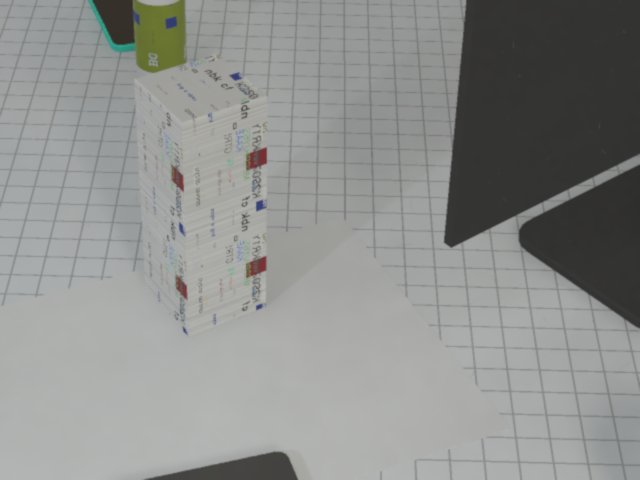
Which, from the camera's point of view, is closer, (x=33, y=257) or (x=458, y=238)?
(x=458, y=238)

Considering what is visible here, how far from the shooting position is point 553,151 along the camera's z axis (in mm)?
1139

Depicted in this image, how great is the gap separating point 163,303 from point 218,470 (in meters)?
0.189

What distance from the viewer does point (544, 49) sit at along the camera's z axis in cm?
106.9

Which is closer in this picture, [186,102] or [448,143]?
[186,102]

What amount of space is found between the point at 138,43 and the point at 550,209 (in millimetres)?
427

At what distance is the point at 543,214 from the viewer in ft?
4.376

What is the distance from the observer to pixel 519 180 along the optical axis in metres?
1.129

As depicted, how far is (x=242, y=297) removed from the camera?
3.998 feet

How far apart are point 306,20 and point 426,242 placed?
387 millimetres

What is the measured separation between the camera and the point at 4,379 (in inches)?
45.89

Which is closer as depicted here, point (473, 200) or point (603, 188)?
point (473, 200)

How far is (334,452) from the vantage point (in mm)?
1114

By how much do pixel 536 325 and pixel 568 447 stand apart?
13.5 centimetres

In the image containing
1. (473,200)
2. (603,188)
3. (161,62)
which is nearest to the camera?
(473,200)

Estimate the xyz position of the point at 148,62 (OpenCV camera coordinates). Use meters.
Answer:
(-0.163, -0.169, 1.485)

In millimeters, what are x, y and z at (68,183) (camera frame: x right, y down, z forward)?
(-220, -49, 1369)

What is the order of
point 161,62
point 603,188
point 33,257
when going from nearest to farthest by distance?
1. point 33,257
2. point 603,188
3. point 161,62

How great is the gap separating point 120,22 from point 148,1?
0.142 meters

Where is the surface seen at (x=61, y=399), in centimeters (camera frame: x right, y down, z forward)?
(-19.0, 11.7, 115.0)

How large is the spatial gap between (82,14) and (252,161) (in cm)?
52.9

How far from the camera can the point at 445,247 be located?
131.0cm

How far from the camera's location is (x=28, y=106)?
146.6cm
